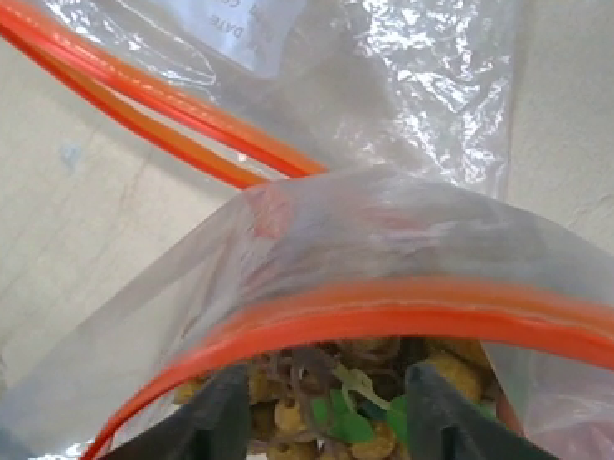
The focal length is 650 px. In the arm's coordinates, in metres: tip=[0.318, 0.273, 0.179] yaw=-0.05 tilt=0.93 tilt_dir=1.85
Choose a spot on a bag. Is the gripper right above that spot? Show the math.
Bag: at (307, 32)
Where the gripper would land: (471, 328)
Gap right in the image ≈ -0.079 m
Gap up in the image ≈ 0.145 m
Image right, in the arm's axes = (cos(yaw), sin(yaw)) = (cos(-0.05), sin(-0.05)) = (0.999, -0.050)
Image up, in the arm's axes = (-sin(yaw), cos(yaw)) = (0.050, 0.999)
Move = gap right · image right + gap up · image up = -0.079 · (0.999, -0.050) + 0.145 · (0.050, 0.999) = (-0.072, 0.149) m
Target = tip + move = (0.318, 0.273) + (-0.072, 0.149) = (0.246, 0.422) m
Length of the move = √((-0.072)² + 0.149²) = 0.165 m
Lined up (within 0.02 m)? 0.165 ≥ 0.02, so no
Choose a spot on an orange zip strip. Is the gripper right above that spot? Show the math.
Orange zip strip: at (9, 14)
Where the gripper would land: (471, 328)
Gap right in the image ≈ -0.151 m
Gap up in the image ≈ 0.124 m
Image right, in the arm's axes = (cos(yaw), sin(yaw)) = (cos(-0.05), sin(-0.05)) = (0.999, -0.050)
Image up, in the arm's axes = (-sin(yaw), cos(yaw)) = (0.050, 0.999)
Move = gap right · image right + gap up · image up = -0.151 · (0.999, -0.050) + 0.124 · (0.050, 0.999) = (-0.145, 0.131) m
Target = tip + move = (0.318, 0.273) + (-0.145, 0.131) = (0.173, 0.404) m
Length of the move = √((-0.145)² + 0.131²) = 0.195 m
Lined up (within 0.02 m)? 0.195 ≥ 0.02, so no
